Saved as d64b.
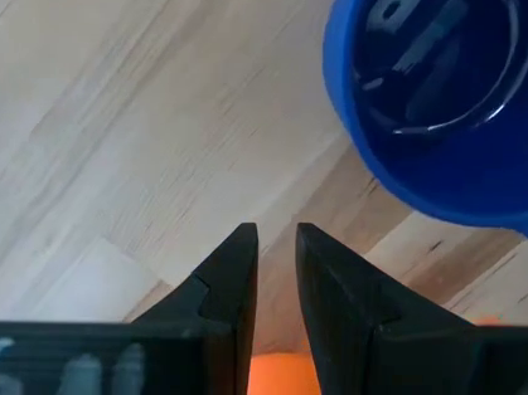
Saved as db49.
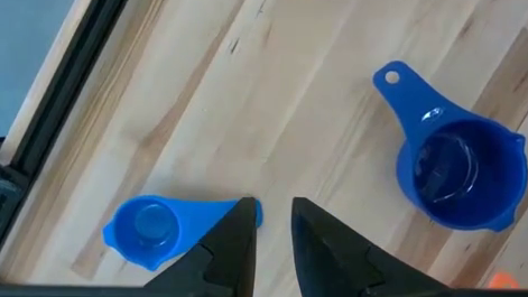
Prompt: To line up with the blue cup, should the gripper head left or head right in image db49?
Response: right

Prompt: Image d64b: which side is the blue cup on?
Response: right

